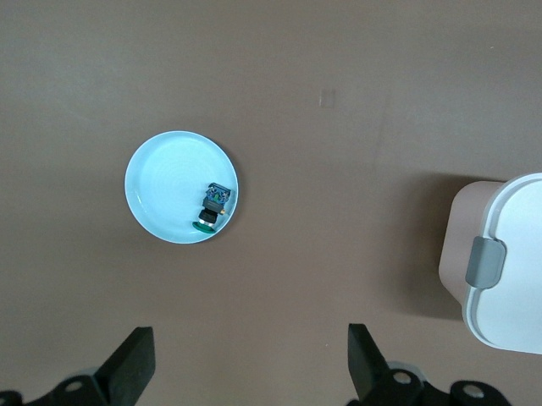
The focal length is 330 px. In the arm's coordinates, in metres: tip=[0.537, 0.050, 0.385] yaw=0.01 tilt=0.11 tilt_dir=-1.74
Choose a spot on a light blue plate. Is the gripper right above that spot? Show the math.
Light blue plate: pixel (172, 169)
Spot straight below the gripper: (272, 198)
Offset right in the picture ≈ -0.163 m
Offset up in the picture ≈ 0.052 m
Picture right, in the arm's axes = (cos(yaw), sin(yaw)) = (cos(0.01), sin(0.01)) = (1.000, 0.010)
Picture up, in the arm's axes = (-sin(yaw), cos(yaw)) = (-0.010, 1.000)
Move = offset right · picture right + offset up · picture up = -0.163 · (1.000, 0.010) + 0.052 · (-0.010, 1.000) = (-0.164, 0.050) m
Goal = tip + move = (0.537, 0.050) + (-0.164, 0.050) = (0.373, 0.100) m
Distance to move = √((-0.164)² + 0.050²) = 0.171 m
Lined up (within 0.02 m)? 0.171 ≥ 0.02, so no
